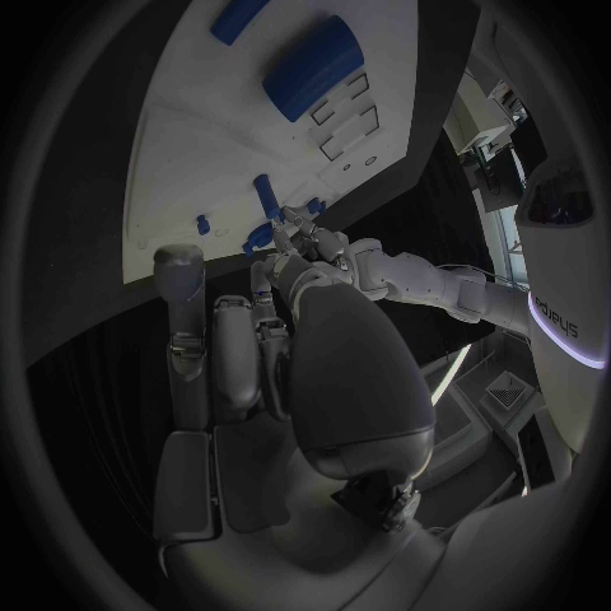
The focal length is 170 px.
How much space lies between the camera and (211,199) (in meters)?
0.144

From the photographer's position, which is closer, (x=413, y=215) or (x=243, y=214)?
(x=243, y=214)

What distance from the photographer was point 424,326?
124.2cm

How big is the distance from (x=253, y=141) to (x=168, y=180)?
0.251 ft

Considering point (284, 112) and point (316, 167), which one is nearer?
point (284, 112)

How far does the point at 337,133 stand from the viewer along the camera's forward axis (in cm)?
13.6

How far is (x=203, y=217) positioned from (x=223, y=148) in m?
0.072

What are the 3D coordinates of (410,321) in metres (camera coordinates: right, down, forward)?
(0.900, 0.108, 1.238)

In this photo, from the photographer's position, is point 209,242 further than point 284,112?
Yes

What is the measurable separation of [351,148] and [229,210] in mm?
176

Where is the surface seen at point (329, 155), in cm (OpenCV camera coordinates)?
(3.2, -13.4, 16.4)

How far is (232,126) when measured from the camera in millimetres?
97

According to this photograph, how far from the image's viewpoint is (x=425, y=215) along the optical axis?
3.305ft

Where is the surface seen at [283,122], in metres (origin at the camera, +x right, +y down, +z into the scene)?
(-0.016, -0.129, 0.119)

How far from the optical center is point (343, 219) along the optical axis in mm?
558

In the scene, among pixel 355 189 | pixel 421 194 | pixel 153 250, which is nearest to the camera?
pixel 153 250

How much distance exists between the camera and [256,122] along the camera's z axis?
0.348 ft

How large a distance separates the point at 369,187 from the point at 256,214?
31.6 centimetres

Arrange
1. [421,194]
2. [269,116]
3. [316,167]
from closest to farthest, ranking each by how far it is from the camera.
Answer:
[269,116], [316,167], [421,194]

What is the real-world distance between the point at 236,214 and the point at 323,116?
5.47 inches

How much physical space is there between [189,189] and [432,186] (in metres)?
1.526

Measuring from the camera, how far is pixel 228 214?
187 mm

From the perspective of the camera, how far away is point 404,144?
0.741ft
